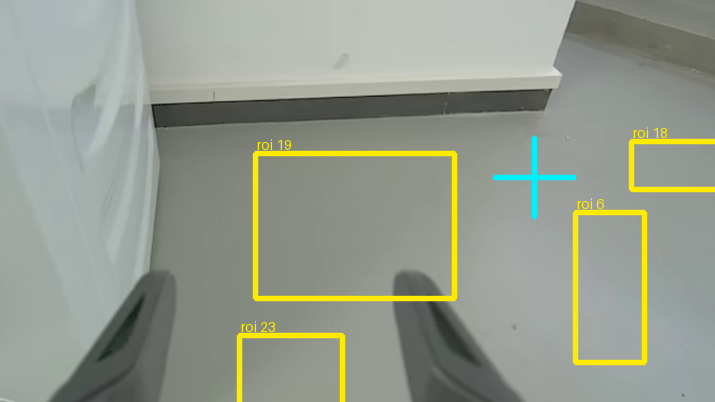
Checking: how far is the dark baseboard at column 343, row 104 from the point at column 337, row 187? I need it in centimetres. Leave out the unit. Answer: 18.7
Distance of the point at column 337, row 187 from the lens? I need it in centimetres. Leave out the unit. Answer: 85.1
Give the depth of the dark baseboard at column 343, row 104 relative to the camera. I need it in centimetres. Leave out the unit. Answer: 97.0
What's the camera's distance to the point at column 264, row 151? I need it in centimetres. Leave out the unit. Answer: 90.8
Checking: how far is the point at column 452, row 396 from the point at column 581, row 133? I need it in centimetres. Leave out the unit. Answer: 102.9
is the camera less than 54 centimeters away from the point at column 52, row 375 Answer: Yes
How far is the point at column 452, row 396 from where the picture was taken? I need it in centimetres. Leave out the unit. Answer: 8.7
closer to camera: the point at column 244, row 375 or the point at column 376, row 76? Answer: point at column 244, row 375
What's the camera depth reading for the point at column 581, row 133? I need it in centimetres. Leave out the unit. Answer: 103.8
